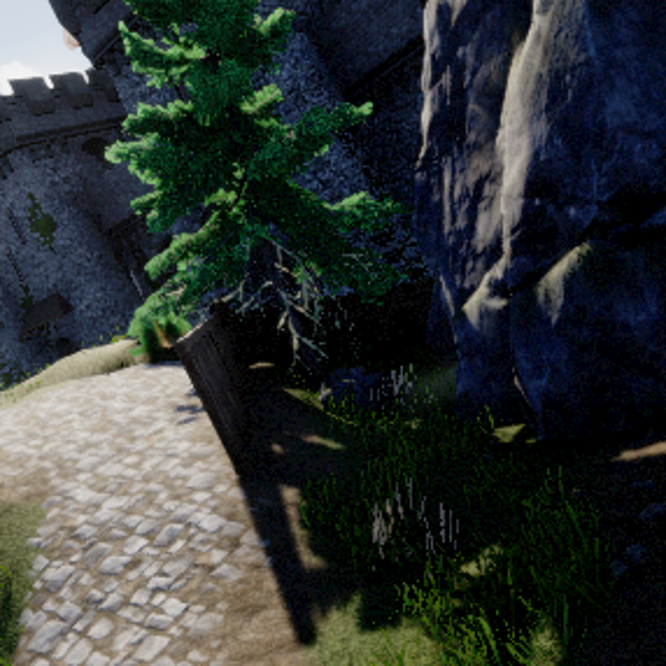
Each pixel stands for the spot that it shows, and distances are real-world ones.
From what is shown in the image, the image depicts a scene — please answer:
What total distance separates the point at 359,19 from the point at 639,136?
850 inches

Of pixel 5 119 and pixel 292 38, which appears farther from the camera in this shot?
pixel 5 119

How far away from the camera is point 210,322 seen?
522 inches

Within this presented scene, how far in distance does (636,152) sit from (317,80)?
72.0 feet

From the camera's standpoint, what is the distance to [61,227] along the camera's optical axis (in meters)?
43.2

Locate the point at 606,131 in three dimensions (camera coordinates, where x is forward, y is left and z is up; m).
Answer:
(9.19, -3.27, 2.33)

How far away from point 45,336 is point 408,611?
4567cm

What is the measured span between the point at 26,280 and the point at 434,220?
3918 centimetres

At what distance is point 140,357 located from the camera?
64.2 ft

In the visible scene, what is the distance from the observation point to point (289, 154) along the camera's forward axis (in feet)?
43.1

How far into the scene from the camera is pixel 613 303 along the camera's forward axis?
9022 mm

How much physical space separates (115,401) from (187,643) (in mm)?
8723

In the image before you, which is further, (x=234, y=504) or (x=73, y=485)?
(x=73, y=485)

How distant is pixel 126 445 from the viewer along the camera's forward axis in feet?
40.5

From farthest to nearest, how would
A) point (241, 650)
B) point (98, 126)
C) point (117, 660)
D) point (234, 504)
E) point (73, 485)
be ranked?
point (98, 126) > point (73, 485) > point (234, 504) > point (117, 660) > point (241, 650)

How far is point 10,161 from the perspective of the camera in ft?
142

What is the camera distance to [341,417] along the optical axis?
42.7ft

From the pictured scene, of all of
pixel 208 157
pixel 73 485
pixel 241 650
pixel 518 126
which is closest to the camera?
pixel 241 650

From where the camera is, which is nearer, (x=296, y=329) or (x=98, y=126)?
(x=296, y=329)

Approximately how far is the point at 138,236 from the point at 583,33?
37.0m

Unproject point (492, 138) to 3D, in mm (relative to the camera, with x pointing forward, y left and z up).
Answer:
(12046, -2495, 2928)

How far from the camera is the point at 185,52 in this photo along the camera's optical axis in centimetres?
1539

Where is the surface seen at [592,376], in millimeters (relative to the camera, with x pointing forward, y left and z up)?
(9336, -3294, -582)
